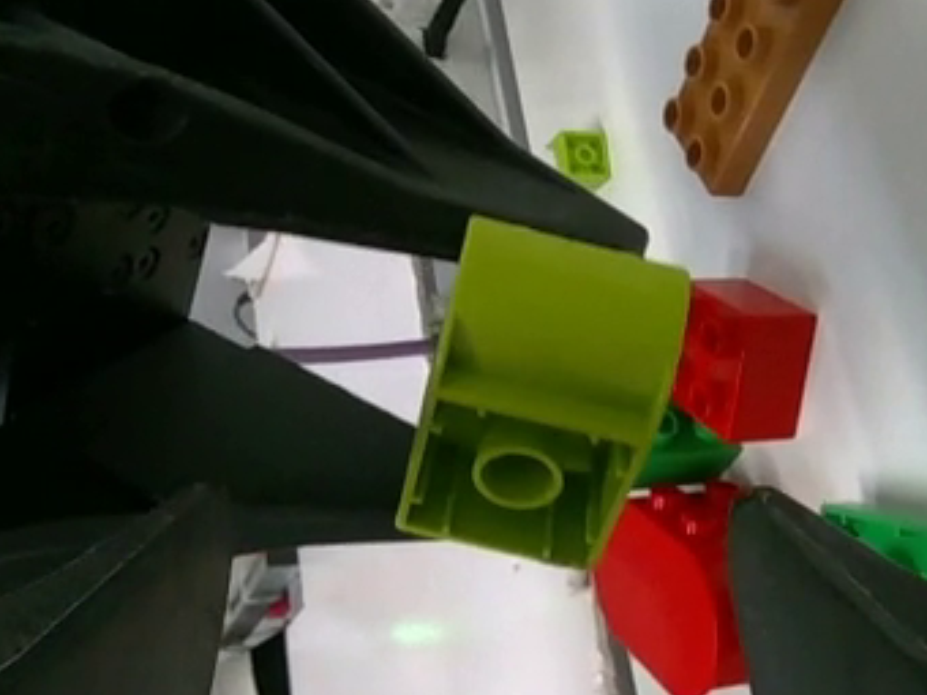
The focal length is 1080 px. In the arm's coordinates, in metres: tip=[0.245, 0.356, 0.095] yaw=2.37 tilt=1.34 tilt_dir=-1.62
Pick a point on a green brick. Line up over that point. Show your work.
Green brick: pixel (546, 396)
Where the gripper would land: (613, 500)
Offset right in the image ≈ 0.004 m
Offset up in the image ≈ 0.016 m
Image right, in the arm's axes = (cos(yaw), sin(yaw)) = (cos(2.37), sin(2.37)) = (-0.717, 0.697)
Image up, in the arm's axes = (-sin(yaw), cos(yaw)) = (-0.697, -0.717)
Move = offset right · image right + offset up · image up = 0.004 · (-0.717, 0.697) + 0.016 · (-0.697, -0.717) = (-0.014, -0.009) m
Target = tip + move = (0.245, 0.356) + (-0.014, -0.009) = (0.231, 0.347) m
Distance to move = √((-0.014)² + (-0.009)²) = 0.017 m
Lined up to begin with (within 0.02 m)? 0.017 < 0.02, so yes
